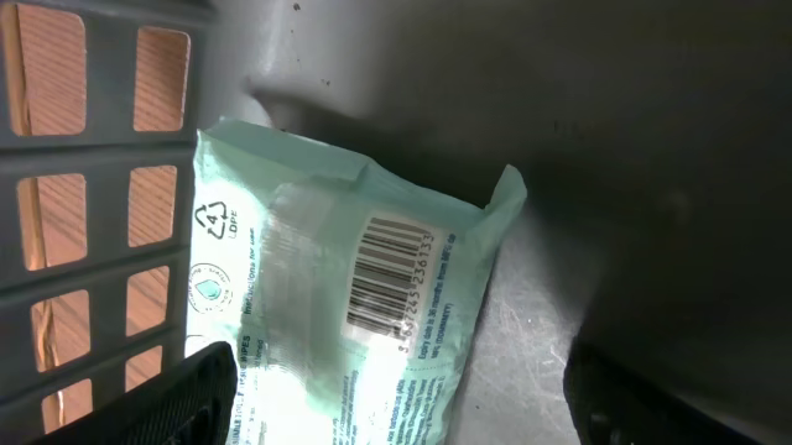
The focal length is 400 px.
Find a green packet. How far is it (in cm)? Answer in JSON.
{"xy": [342, 258], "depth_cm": 8.1}
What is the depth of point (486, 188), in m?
0.095
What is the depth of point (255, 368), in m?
0.098
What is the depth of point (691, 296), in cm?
8.1
